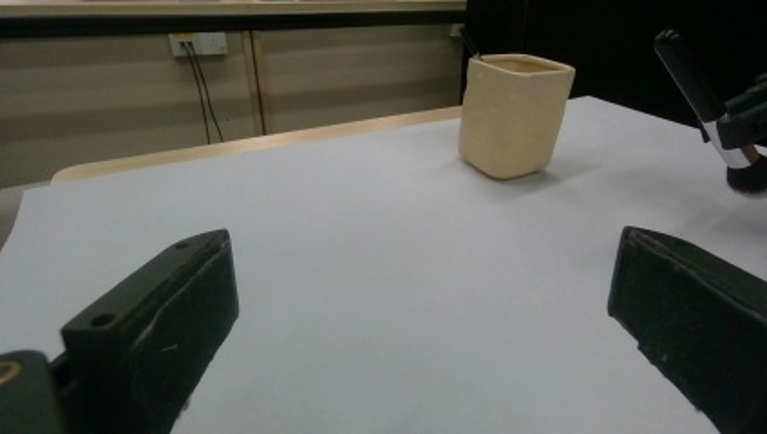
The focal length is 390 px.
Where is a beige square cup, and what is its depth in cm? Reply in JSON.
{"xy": [518, 84], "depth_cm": 34.6}
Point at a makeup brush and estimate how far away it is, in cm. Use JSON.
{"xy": [746, 163], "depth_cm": 30.0}
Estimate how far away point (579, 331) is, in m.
0.24
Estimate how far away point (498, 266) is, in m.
0.29
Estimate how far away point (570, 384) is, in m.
0.21
